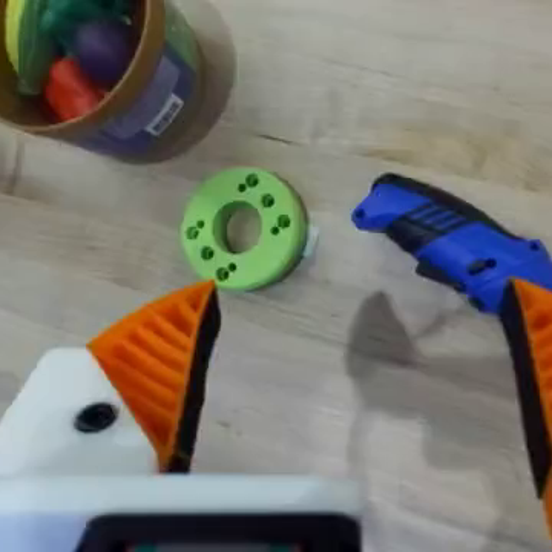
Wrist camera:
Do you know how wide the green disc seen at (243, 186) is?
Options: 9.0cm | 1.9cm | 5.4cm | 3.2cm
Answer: 9.0cm
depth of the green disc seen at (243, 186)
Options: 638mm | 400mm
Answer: 400mm
